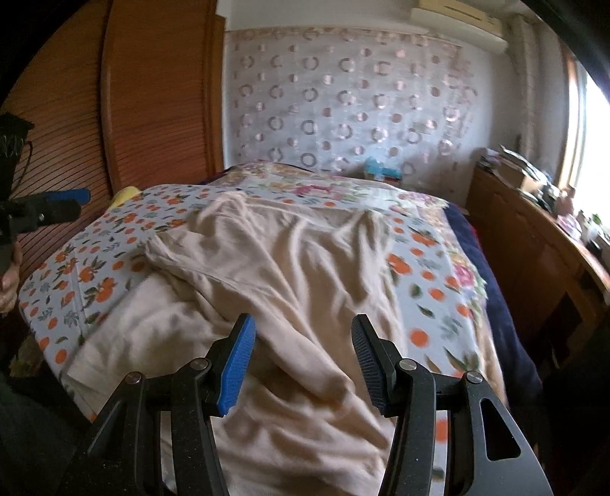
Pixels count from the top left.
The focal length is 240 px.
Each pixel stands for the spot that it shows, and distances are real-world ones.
1. What's the length of the vector from the spot at pixel column 301, row 337 to the spot at pixel column 337, row 156?
79.8 inches.
2. Of the spot at pixel column 337, row 156 and the spot at pixel column 301, row 337, which one is farther from the camera?
The spot at pixel column 337, row 156.
3. Given the spot at pixel column 220, row 422 and the spot at pixel column 405, row 330, return the one closer to the camera.
The spot at pixel column 220, row 422.
4. Measure how far the spot at pixel column 220, row 422 and the spot at pixel column 405, row 330 are from each other.
6.7 inches.
5. When you look at this photo, can you tell me which of the two, the spot at pixel column 243, row 240 or the spot at pixel column 297, row 355, is positioned farther away from the camera that took it?
The spot at pixel column 243, row 240.
6. distance camera the spot at pixel column 138, row 261
9.6 inches.
7. How distant is the spot at pixel column 138, row 261 from the spot at pixel column 243, row 240?
5.8 inches.
